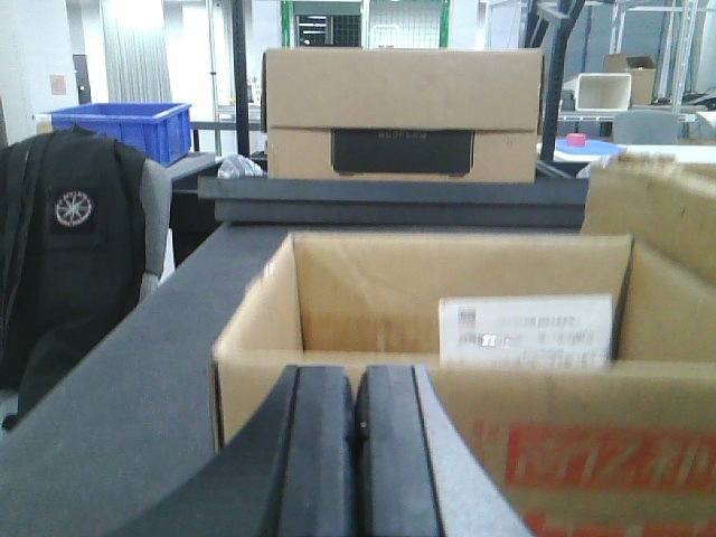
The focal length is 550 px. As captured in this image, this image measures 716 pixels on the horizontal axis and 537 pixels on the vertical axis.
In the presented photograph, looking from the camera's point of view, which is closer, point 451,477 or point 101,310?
point 451,477

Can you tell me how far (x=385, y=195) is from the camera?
3.008ft

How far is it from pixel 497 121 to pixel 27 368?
1038mm

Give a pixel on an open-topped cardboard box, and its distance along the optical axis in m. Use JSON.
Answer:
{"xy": [258, 358], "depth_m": 0.228}

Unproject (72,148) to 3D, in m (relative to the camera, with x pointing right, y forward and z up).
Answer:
(-0.555, 1.132, 0.195)

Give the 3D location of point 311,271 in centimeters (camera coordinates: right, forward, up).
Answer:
(-2.3, 37.9, -1.9)

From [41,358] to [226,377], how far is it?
41.70 inches

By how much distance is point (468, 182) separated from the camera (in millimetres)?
937

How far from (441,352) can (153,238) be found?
3.198ft

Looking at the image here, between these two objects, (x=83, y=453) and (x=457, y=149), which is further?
(x=457, y=149)

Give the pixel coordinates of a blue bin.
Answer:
(118, 126)

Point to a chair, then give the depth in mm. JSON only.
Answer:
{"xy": [67, 245], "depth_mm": 1115}

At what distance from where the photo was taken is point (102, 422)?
42.0cm

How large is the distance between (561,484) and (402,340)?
0.172 metres

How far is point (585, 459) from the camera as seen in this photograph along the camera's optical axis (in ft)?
0.733

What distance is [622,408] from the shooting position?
21.3 cm

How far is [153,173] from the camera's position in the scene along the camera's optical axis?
3.906 feet

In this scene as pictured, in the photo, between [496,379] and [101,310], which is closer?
[496,379]

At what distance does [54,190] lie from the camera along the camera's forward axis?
3.659 feet

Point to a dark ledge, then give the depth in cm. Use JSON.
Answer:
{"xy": [393, 190], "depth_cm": 91.8}

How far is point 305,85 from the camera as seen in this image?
3.153ft
